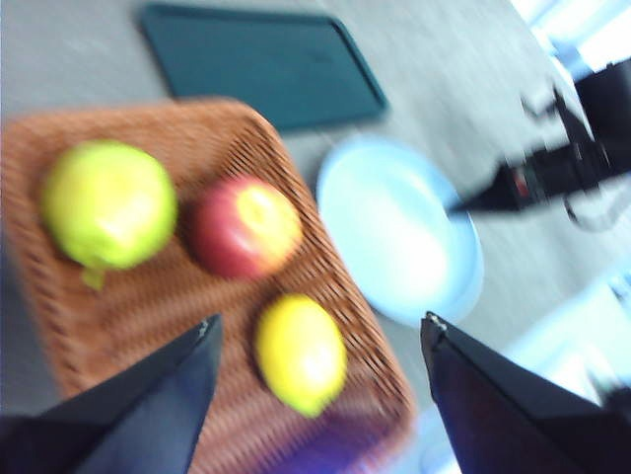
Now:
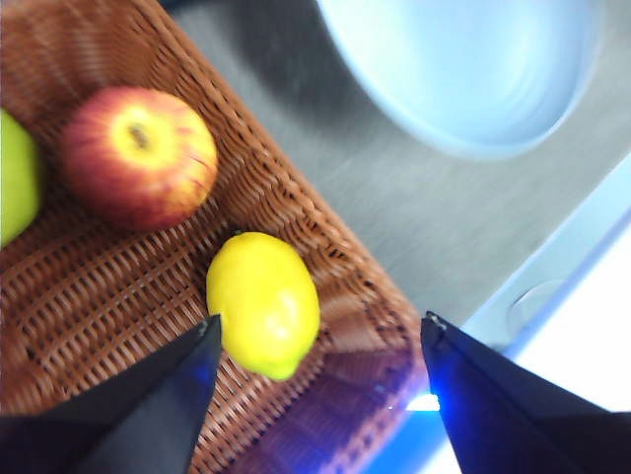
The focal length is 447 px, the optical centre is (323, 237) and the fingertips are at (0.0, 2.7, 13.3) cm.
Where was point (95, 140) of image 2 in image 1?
[226, 202]
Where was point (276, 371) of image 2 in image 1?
[306, 407]
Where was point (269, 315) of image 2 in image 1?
[308, 358]
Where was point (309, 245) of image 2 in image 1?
[341, 319]
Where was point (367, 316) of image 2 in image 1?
[373, 384]
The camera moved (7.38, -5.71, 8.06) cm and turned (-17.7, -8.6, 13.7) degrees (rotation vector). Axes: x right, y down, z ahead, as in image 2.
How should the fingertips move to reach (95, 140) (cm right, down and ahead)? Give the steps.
Same point in image 1: (226, 202)
Lens distortion: small
Corrected for the turn = (226, 202) rotated by (17.7, 8.6, -13.7) degrees = (268, 76)
Shift in x = 268 − 95 = 173 px
Pixels from centre = 268 − 323 = -55 px
Depth = (focal length × move right − pixels from centre × move ahead) / shift = (447 × 7.38 − (-55) × 8.06) / 173 = (3298.86 − (-443.3)) / 173 = 3742.16 / 173 = 21.6 cm
Right of the camera = (x − centre x) × depth / focal length = (95 − 323) × 21.6 / 447 = -11.0 cm
Down from the camera = (y − centre y) × depth / focal length = (140 − 237) × 21.6 / 447 = -4.7 cm
Offset = (right, down, depth) − fingertips = (-11.0, -4.7, 21.6) − (0.0, 2.7, 13.3) = (-11.0, -7.4, 8.3) cm
Would the fingertips close on that exact spot? no
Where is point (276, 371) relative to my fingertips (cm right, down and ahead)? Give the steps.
Same point in image 1: (306, 407)
Lens distortion: small
Corrected for the turn = (306, 407) rotated by (17.7, 8.6, -13.7) degrees = (395, 255)
Shift in x = 395 − 276 = 119 px
Pixels from centre = 395 − 323 = 72 px
Depth = (focal length × move right − pixels from centre × move ahead) / shift = (447 × 7.38 − 72 × 8.06) / 119 = (3298.86 − 580.32) / 119 = 2718.54 / 119 = 22.8 cm
Right of the camera = (x − centre x) × depth / focal length = (276 − 323) × 22.8 / 447 = -2.4 cm
Down from the camera = (y − centre y) × depth / focal length = (371 − 237) × 22.8 / 447 = 6.8 cm
Offset = (right, down, depth) − fingertips = (-2.4, 6.8, 22.8) − (0.0, 2.7, 13.3) = (-2.4, 4.1, 9.5) cm
Would the fingertips close on that exact spot? no
